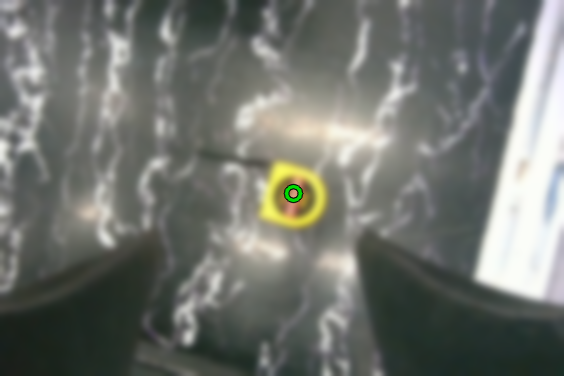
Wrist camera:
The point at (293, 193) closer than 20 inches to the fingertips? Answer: yep
